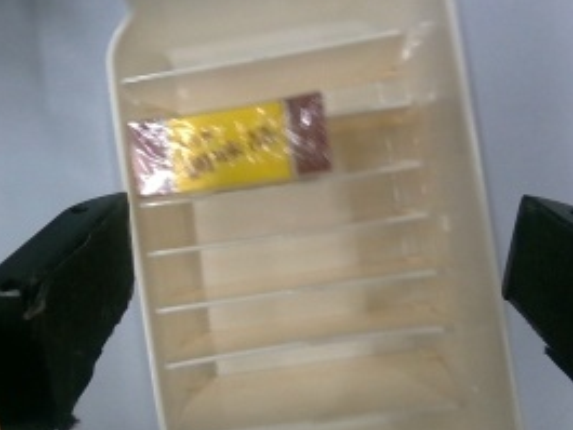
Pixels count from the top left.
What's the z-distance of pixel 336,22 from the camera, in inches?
about 9.7 in
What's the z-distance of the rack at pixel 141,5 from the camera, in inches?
about 7.9 in
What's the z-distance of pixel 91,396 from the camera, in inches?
about 10.7 in
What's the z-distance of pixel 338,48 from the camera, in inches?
about 7.9 in
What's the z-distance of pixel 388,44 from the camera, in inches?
about 8.1 in
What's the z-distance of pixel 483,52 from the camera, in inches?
about 10.1 in
